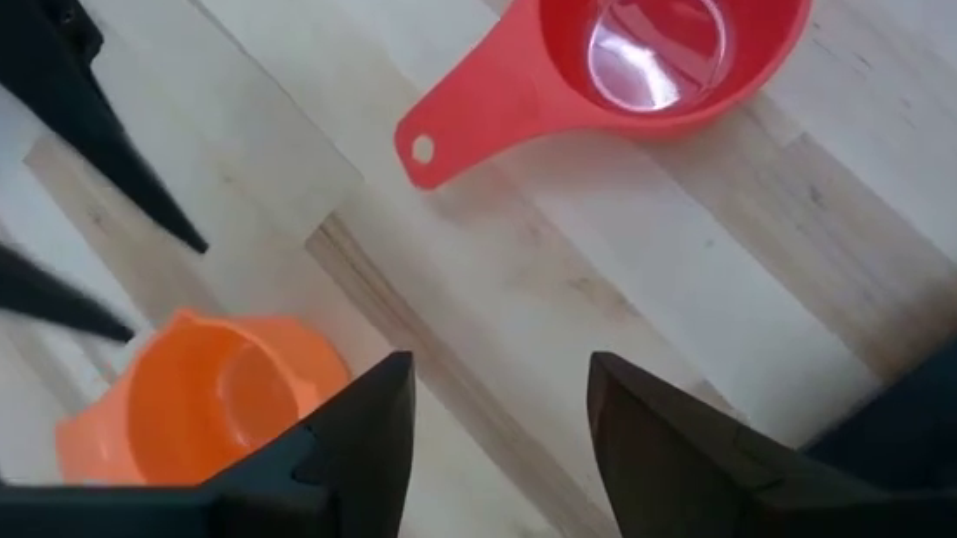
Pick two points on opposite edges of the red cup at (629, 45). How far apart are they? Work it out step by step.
True size ≈ 11.4 cm
Endpoints: (435, 87), (808, 7)
Size in the image = √((808 − 435)² + (87 − 7)²) = 381 px
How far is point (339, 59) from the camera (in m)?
0.251
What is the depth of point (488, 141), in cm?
19.2
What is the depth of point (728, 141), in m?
0.209
